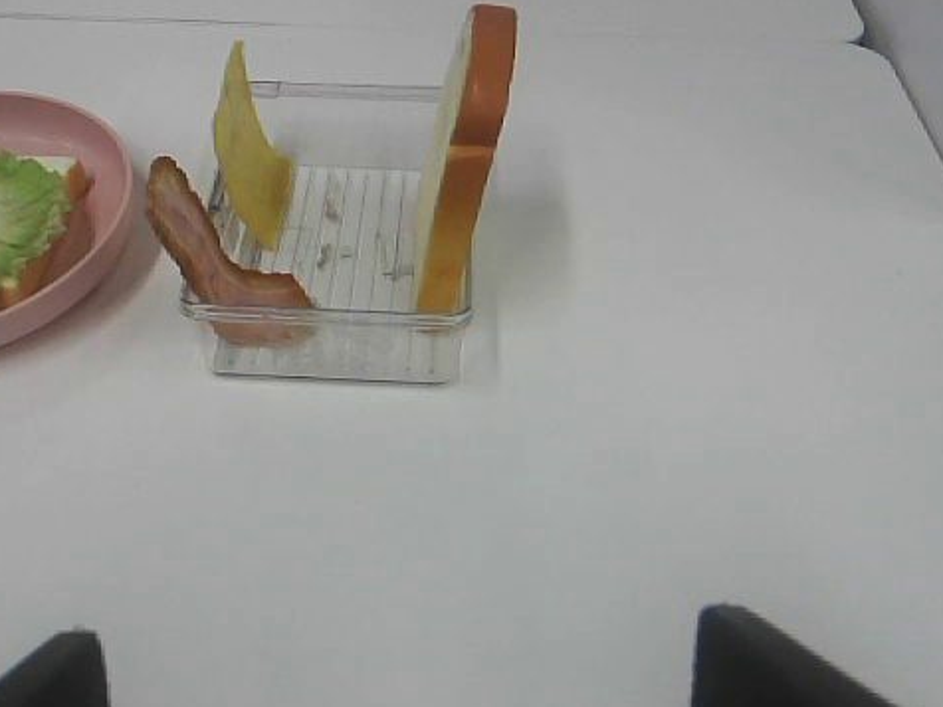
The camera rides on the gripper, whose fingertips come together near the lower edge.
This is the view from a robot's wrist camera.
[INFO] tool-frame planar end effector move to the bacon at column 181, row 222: 8.3 cm to the left, then 0.1 cm up.
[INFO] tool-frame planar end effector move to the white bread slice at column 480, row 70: 4.6 cm to the right, then 6.4 cm up.
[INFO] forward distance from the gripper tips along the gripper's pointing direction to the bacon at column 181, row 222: 34.2 cm.
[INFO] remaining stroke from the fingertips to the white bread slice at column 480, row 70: 33.2 cm.
